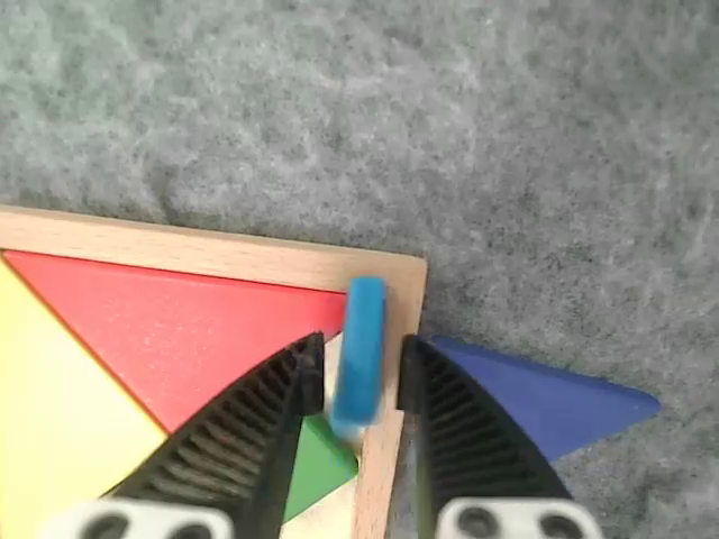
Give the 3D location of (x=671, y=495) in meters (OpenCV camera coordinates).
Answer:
(0.095, 0.070, 0.153)

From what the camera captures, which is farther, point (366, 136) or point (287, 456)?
point (366, 136)

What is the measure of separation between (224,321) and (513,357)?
0.263 ft

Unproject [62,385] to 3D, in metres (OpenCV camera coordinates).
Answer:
(-0.078, 0.033, 0.137)

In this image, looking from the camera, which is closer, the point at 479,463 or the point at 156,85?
the point at 479,463

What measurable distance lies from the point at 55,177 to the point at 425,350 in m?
0.106

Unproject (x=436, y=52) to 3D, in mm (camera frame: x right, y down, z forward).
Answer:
(20, -51, 125)

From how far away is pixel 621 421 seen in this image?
14.2 centimetres

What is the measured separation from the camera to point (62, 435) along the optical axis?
141 millimetres

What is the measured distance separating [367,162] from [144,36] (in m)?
0.063

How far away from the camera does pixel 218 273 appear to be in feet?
0.430

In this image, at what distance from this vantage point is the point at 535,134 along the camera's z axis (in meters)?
0.128

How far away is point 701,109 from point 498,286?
65 mm

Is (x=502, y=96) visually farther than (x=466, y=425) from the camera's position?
Yes

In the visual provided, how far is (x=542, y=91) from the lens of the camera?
126 millimetres

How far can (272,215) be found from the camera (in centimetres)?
13.6

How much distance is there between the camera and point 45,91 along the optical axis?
13.0 centimetres

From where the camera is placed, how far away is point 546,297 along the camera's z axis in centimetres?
13.9

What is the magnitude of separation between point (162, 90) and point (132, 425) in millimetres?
89

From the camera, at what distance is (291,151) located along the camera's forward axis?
0.432 ft

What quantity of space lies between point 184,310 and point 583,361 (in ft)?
0.360
